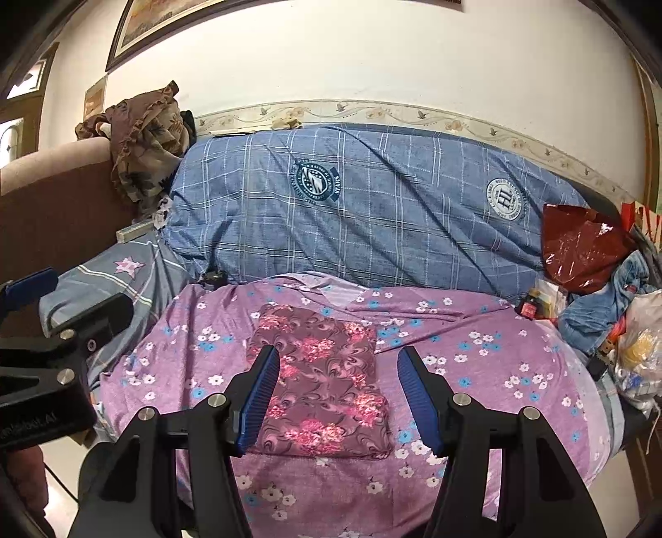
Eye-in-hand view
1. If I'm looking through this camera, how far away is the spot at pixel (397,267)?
Depth: 0.636 metres.
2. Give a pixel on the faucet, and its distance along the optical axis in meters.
I can't see the faucet here.
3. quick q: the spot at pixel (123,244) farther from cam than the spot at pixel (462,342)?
Yes.
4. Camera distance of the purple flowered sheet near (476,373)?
Estimated at 0.393 metres.
